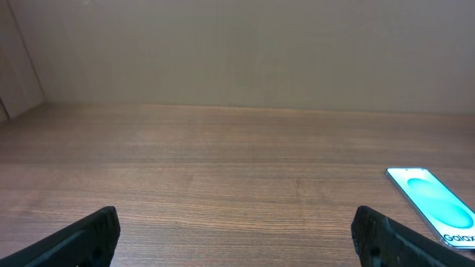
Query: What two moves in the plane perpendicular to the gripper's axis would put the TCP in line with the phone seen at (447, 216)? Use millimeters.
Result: Move 276 millimeters to the right and 162 millimeters down.
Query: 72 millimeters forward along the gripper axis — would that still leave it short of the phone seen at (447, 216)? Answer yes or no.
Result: yes
